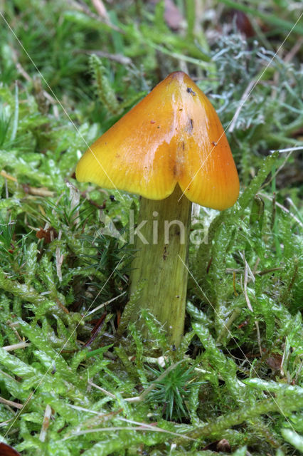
**Question:** How long is the mushroom at (166, 187) in actual size?
Options: 2 inches | 1 inch
**Answer:** 2 inches

**Question:** Confirm or deny: the mushroom at (166, 187) is wider than 0.6 inches.
Options: Yes | No
**Answer:** Yes

